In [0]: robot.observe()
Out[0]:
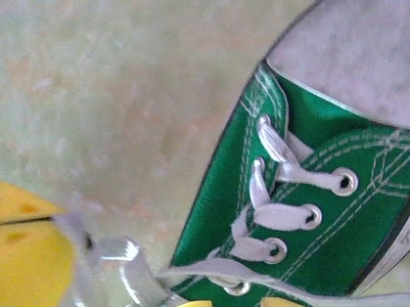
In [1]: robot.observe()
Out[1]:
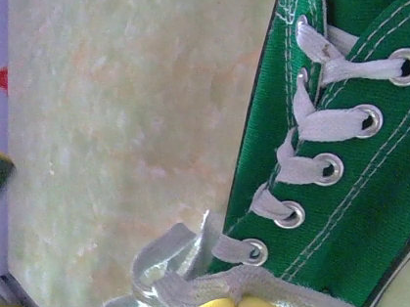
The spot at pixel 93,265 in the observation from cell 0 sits 12 cm from the camera.
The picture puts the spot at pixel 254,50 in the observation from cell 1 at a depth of 19 cm.
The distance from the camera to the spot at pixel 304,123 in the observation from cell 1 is 11 cm.
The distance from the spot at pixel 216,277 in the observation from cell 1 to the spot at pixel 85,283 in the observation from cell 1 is 29 cm.
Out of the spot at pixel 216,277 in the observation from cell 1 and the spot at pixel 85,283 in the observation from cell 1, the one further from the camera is the spot at pixel 85,283 in the observation from cell 1.
